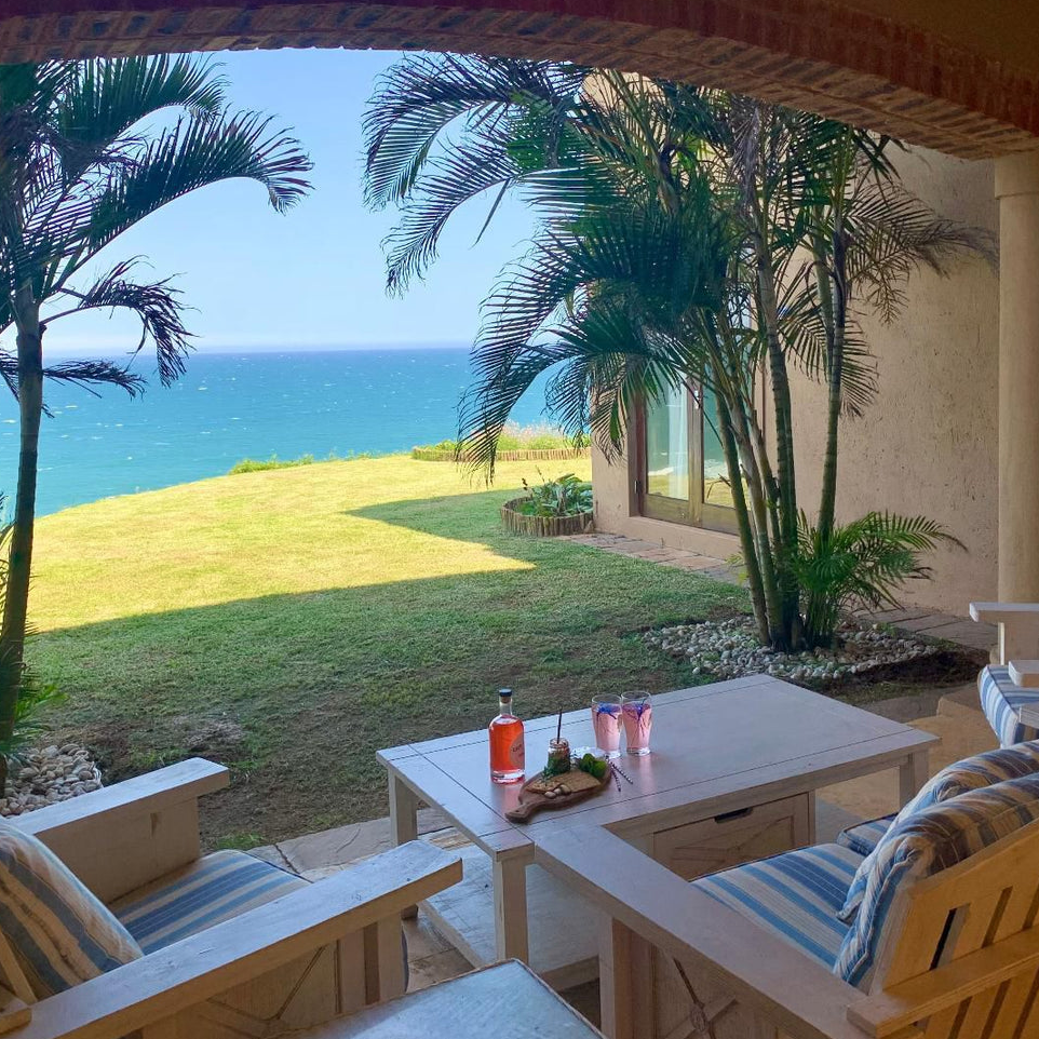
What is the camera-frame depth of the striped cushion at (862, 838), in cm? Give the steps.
Edges: (891, 814), (862, 856)
Physical span across the view ≈ 10.1 cm
Span in pixels = √((891 − 862)² + (856 − 814)²) = 51 px
Focal length ≈ 1140 px
Depth = focal length × physical span / span in pixels = 1140 × 10.1 / 51 = 225.8 cm
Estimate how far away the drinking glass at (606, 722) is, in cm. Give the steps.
Edges: (608, 694), (609, 757)
Physical span across the view ≈ 16.2 cm
Span in pixels = √((609 − 608)² + (757 − 694)²) = 63 px
Depth = focal length × physical span / span in pixels = 1140 × 16.2 / 63 = 293.1 cm
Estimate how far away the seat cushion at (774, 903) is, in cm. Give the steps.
Edges: (695, 880), (835, 965)
Physical span across the view ≈ 30.1 cm
Span in pixels = √((835 − 695)² + (965 − 880)²) = 164 px
Depth = focal length × physical span / span in pixels = 1140 × 30.1 / 164 = 209.2 cm
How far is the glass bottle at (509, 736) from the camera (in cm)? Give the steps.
Edges: (504, 688), (509, 784)
Physical span across the view ≈ 23.4 cm
Span in pixels = √((509 − 504)² + (784 − 688)²) = 96 px
Depth = focal length × physical span / span in pixels = 1140 × 23.4 / 96 = 277.9 cm
